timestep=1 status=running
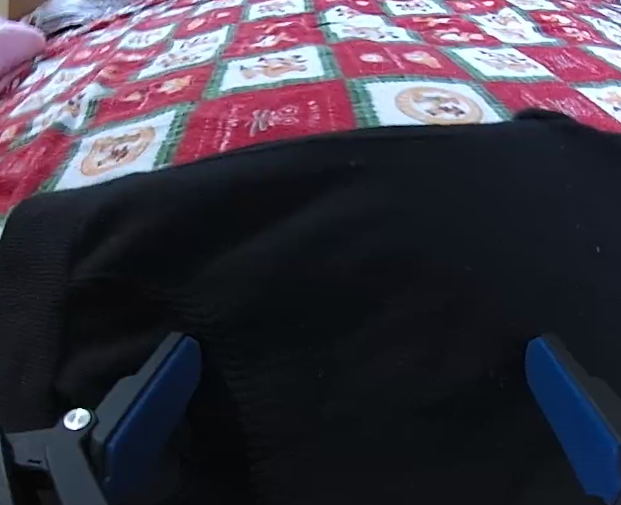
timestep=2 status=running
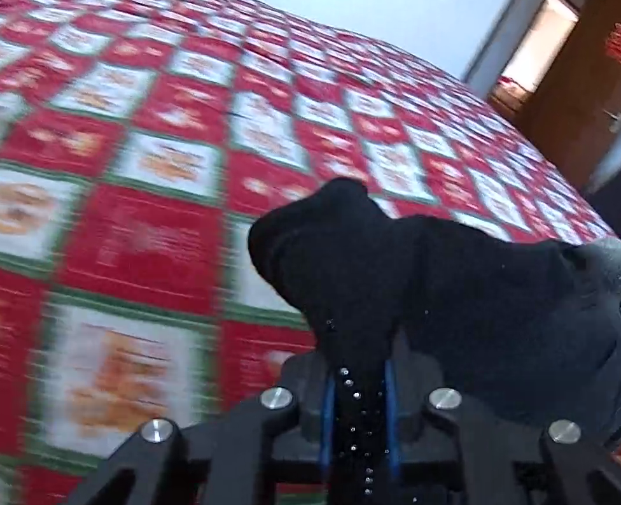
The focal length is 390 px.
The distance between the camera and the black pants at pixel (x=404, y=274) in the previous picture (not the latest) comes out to 11.7 cm.
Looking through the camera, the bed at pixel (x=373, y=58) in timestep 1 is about 26.4 cm away.
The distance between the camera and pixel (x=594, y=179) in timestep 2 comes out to 213.9 cm.
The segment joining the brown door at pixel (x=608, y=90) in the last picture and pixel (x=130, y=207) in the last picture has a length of 297.6 cm.
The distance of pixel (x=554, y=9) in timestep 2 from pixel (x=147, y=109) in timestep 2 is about 507.8 cm.
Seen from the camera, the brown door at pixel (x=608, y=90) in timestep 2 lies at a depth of 195.0 cm.
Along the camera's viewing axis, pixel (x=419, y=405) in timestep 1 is 9.7 cm out.
